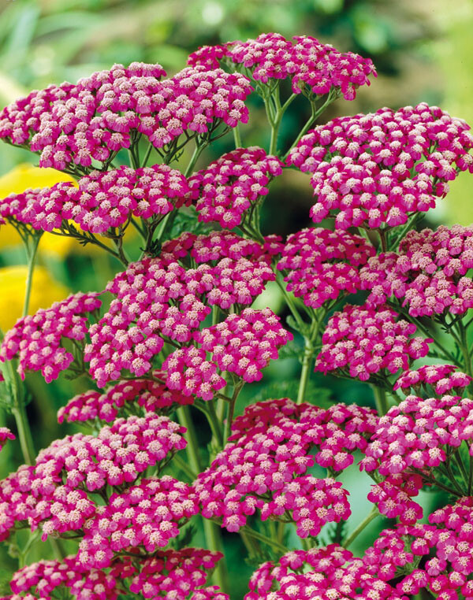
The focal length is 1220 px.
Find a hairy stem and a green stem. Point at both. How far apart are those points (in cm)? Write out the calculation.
Hairy stem: pixel (30, 271), depth ≈ 42.1 cm
Green stem: pixel (208, 524), depth ≈ 42.0 cm
Offset across the image ≈ 10.7 cm
Depth offset = 42.1 - 42.0 = 0.1 cm
Distance = √(offset across the image² + depth offset²) = √(10.7² + 0.1²) = 10.7 cm
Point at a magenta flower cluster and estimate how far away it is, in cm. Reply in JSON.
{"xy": [171, 301], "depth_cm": 38.3}
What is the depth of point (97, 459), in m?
0.375
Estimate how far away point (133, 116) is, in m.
0.376
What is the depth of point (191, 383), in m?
0.364
